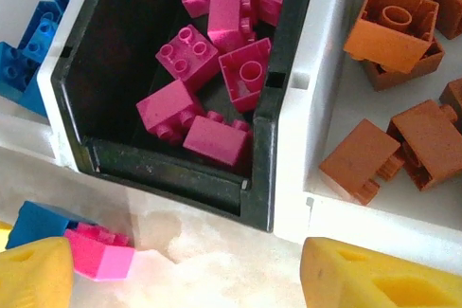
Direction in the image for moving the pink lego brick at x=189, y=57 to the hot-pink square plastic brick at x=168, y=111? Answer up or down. down
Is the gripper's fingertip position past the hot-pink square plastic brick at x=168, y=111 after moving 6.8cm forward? no
